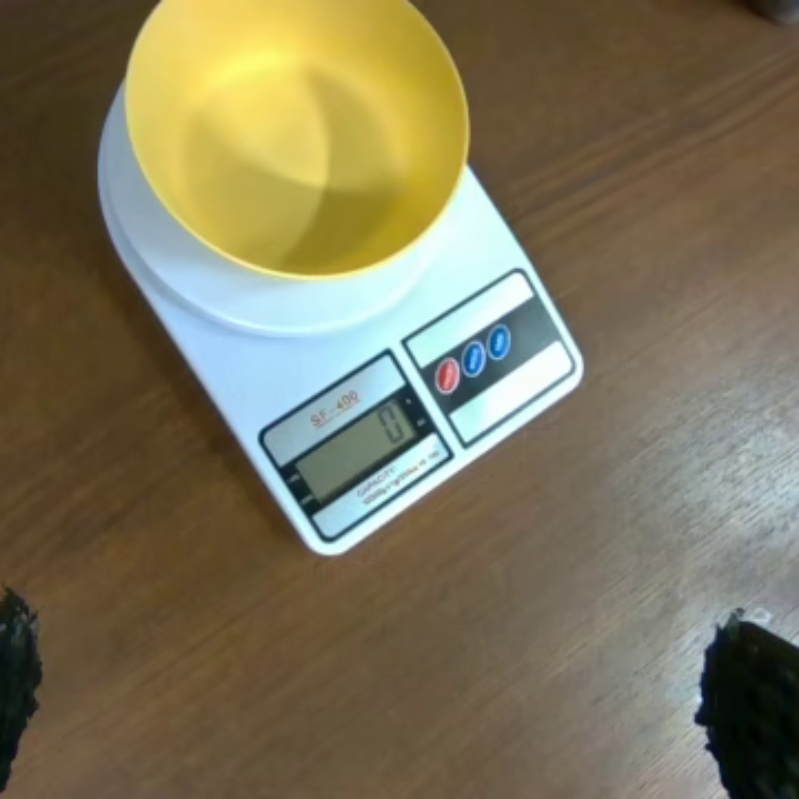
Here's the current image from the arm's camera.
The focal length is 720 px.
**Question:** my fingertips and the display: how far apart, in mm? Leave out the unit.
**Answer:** 215

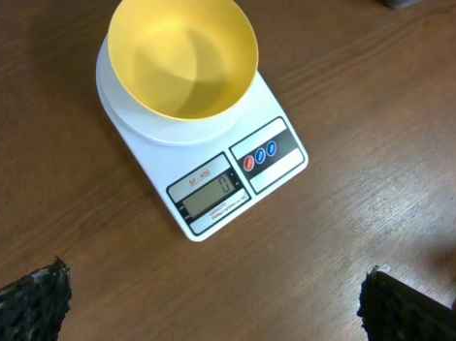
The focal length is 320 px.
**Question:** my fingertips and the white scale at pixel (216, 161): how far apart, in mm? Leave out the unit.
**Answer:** 219

